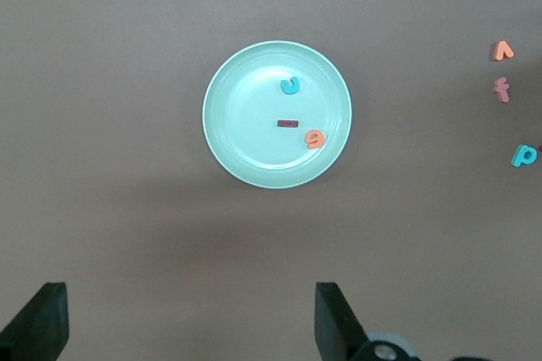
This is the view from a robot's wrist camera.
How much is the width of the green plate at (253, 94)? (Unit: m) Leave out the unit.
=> 0.196
